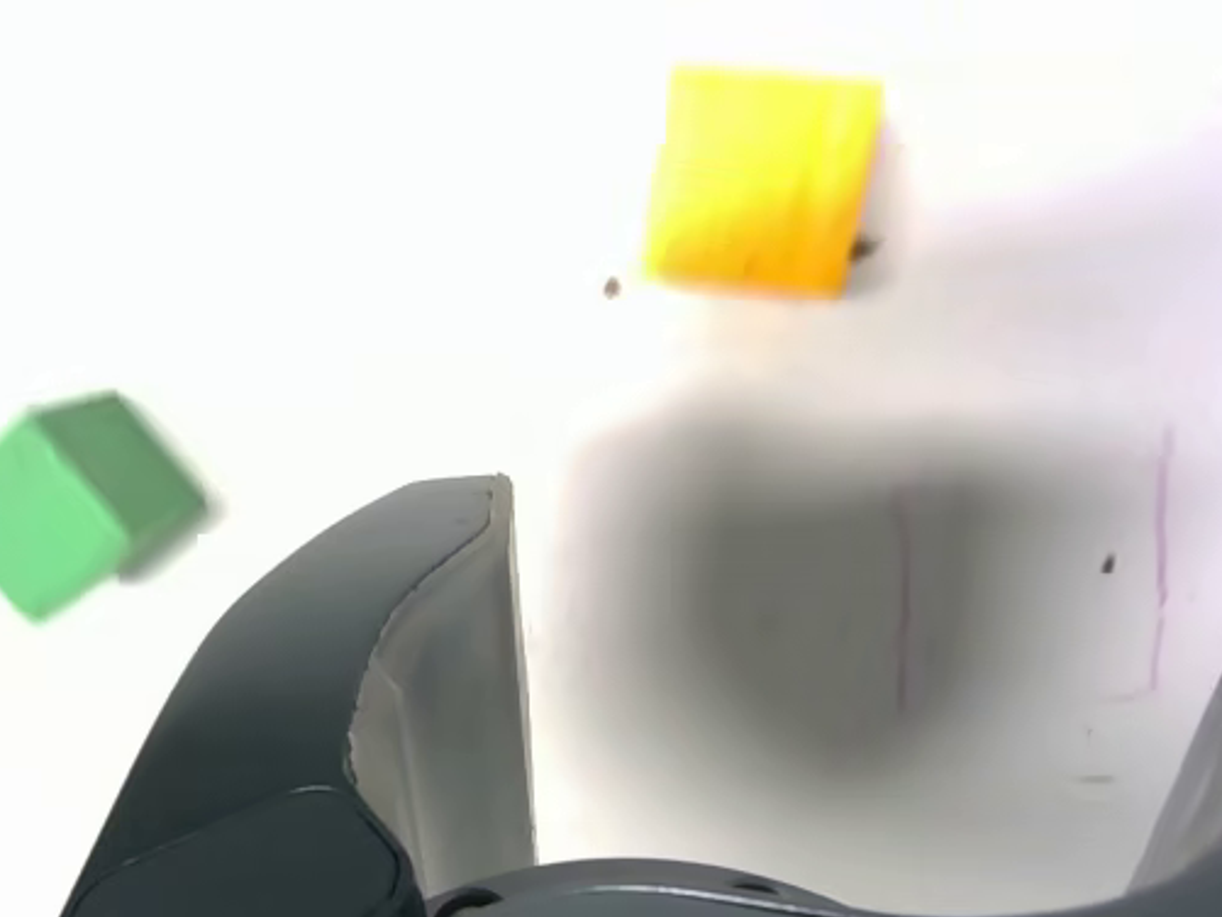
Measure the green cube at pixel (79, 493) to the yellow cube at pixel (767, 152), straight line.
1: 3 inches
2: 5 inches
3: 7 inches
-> 3
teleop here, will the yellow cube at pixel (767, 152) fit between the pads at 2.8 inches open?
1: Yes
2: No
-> 1
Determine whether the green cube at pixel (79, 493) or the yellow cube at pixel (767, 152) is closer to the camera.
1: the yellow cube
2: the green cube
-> 1
